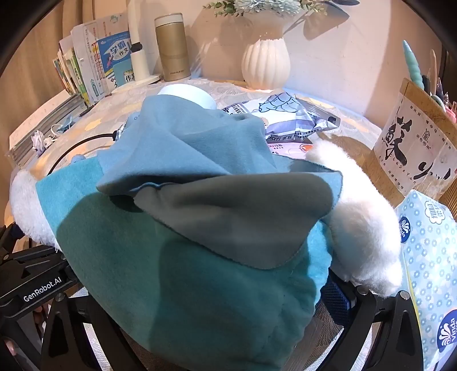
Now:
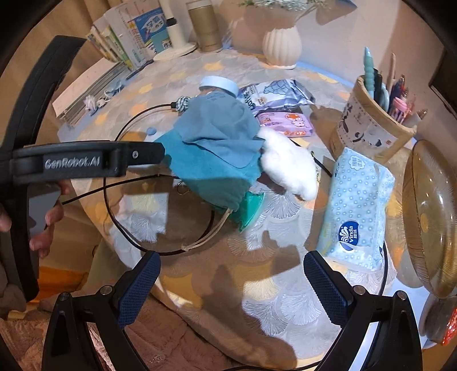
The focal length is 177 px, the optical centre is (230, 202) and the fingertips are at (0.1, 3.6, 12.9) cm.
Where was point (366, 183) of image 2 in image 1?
[453, 240]
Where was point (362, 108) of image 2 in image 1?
[432, 123]
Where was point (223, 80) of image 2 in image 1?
[194, 90]
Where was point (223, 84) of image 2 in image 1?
[194, 97]
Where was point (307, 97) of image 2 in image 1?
[325, 118]
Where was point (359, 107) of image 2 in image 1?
[425, 121]
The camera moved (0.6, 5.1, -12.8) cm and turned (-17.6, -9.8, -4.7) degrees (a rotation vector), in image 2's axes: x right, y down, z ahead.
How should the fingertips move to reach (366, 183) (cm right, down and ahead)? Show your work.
Match in image 1: (453, 240)
Lens distortion: too large to triangulate
Estimated depth: about 14.6 cm
Right of the camera: about 14.5 cm
Down from the camera: about -2.0 cm
From the fingertips = (right, down, depth) - fingertips = (14.5, -2.0, 14.6) - (0.1, 3.6, 12.9) = (14.4, -5.6, 1.7) cm
If I closed now, would that point be between the fingertips? no
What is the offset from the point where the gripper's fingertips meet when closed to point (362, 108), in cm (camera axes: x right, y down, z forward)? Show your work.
Match in image 1: (432, 123)
Lens distortion: too large to triangulate
Estimated depth: about 13.3 cm
Right of the camera: about 14.7 cm
Down from the camera: about -10.4 cm
From the fingertips = (right, down, depth) - fingertips = (14.7, -10.4, 13.3) - (0.1, 3.6, 12.9) = (14.6, -14.0, 0.4) cm
If I closed now, would that point be between the fingertips? no
